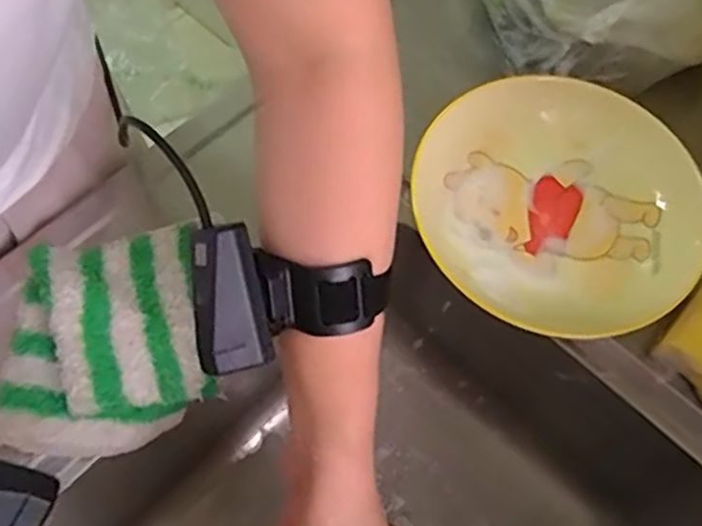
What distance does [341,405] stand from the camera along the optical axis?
0.363 m

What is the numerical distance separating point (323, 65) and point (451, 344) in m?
0.381

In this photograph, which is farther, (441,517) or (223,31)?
(223,31)

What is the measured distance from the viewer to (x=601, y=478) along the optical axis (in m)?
0.600

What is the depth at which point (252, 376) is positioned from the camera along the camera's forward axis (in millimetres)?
634

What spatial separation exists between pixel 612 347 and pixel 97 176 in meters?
0.396

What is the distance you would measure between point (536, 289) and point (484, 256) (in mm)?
42

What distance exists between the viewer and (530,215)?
0.523 metres

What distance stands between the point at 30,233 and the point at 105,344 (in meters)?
0.124

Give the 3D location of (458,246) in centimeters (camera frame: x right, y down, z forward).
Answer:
(7.5, -1.2, 50.5)

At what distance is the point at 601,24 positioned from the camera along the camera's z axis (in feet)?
1.646

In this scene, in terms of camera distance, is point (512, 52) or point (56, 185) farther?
point (512, 52)

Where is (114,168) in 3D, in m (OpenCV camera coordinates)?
(-0.187, -0.075, 0.567)

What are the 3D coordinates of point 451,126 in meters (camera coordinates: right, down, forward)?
(0.076, -0.103, 0.540)

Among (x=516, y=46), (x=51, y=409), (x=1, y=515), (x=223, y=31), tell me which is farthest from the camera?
(x=223, y=31)

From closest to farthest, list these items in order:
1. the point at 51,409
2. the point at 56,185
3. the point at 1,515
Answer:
the point at 1,515, the point at 51,409, the point at 56,185

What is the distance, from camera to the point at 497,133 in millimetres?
537

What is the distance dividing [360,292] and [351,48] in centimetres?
11.5

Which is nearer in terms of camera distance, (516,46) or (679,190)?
(679,190)

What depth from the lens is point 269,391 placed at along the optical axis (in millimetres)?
632

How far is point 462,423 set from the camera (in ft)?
2.116

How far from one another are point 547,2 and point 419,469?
1.307 ft

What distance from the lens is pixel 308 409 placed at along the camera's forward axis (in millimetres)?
369
